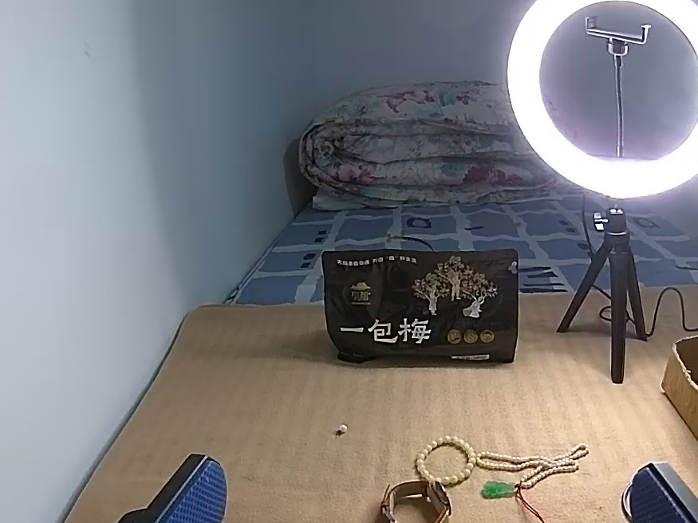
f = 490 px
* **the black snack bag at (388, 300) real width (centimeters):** 13
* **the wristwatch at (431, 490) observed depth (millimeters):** 409
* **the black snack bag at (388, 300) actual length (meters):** 0.24
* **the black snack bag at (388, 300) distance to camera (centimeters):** 59
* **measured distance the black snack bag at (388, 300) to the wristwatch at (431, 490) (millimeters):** 257
